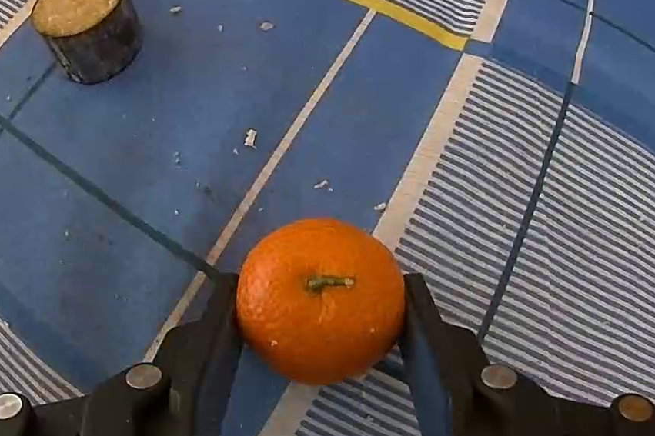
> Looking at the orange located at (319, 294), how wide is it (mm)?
37 millimetres
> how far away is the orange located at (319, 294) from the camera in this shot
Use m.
0.095 metres
